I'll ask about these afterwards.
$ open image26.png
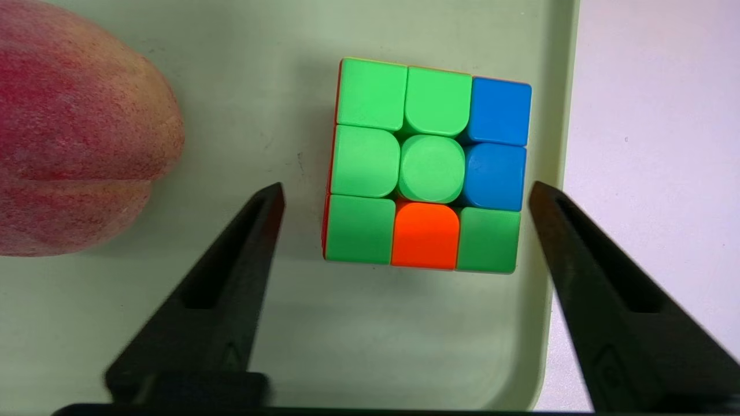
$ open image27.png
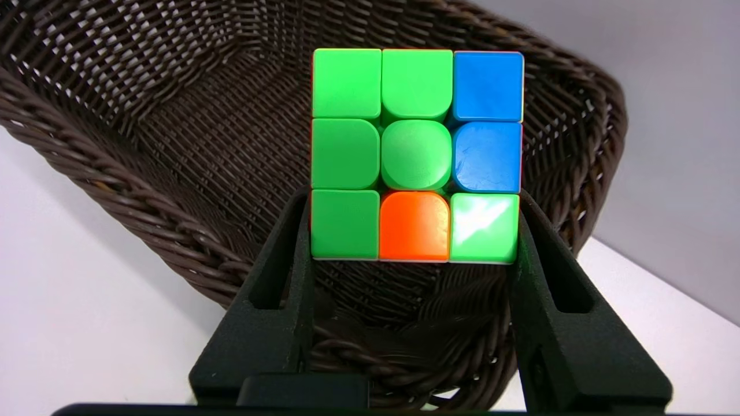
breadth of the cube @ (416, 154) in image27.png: 21 mm
